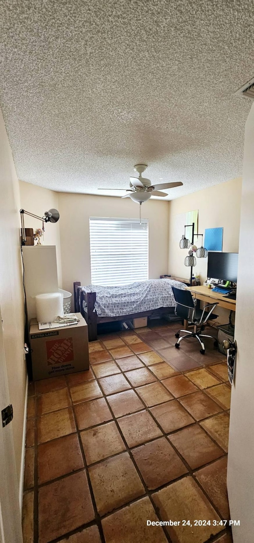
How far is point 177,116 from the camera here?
1.58 m

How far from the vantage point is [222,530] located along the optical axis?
1.08 meters

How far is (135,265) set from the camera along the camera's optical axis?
15.6 ft

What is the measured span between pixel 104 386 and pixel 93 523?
1.10 metres

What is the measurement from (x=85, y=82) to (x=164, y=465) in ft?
8.04

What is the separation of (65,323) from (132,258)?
2597 mm

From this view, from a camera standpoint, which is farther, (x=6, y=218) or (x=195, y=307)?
(x=195, y=307)

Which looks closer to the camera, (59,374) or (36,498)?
(36,498)

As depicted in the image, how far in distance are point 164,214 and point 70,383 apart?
3.94 metres

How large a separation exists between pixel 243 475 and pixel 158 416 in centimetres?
96

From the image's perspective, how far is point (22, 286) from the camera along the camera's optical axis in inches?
91.8

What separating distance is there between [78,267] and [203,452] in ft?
11.2

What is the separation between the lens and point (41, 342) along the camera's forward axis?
2246mm

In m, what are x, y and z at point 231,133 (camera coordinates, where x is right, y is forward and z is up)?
(0.91, 1.82, 1.20)

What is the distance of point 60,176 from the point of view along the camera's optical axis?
2979 mm

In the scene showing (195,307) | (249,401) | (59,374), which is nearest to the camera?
(249,401)

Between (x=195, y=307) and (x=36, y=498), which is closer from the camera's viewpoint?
(x=36, y=498)

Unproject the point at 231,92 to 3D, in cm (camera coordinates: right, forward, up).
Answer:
(65, 131, 112)

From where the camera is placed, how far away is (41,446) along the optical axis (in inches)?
60.8

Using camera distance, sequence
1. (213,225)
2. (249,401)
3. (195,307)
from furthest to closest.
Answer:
(213,225) → (195,307) → (249,401)

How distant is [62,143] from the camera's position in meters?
2.01

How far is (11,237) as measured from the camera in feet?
5.63

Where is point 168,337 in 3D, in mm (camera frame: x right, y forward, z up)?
(655, 3359, -1058)
